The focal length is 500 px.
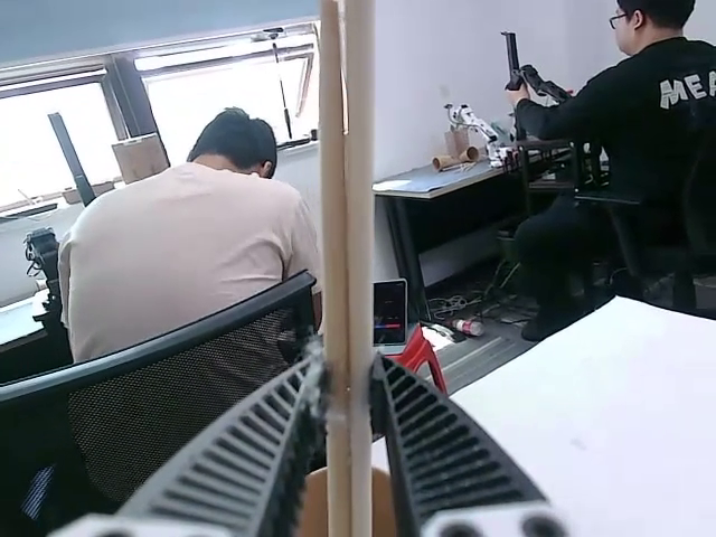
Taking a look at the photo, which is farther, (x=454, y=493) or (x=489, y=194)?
(x=489, y=194)

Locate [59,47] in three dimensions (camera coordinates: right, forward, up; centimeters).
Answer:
(-116.8, 197.0, 86.7)

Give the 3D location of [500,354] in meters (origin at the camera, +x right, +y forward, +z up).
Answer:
(0.594, 2.134, -0.354)

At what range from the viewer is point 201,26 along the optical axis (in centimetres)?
214.8

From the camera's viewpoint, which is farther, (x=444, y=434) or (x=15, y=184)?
(x=15, y=184)

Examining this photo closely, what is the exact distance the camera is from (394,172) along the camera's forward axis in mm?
2747

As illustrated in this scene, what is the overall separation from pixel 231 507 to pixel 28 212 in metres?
2.380

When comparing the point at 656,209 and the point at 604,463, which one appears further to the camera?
the point at 656,209

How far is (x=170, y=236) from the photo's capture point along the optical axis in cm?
89.7

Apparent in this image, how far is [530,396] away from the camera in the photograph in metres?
0.615

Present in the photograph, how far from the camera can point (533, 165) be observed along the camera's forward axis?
2.215 metres

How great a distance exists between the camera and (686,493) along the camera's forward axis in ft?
1.432

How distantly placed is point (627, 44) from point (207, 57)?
5.590ft

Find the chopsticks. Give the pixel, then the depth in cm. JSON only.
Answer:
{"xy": [345, 224], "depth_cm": 12.2}

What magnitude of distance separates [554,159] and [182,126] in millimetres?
1673

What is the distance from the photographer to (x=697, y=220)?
1.516m

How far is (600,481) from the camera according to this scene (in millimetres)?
473

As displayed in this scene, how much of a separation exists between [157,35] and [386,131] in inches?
46.03
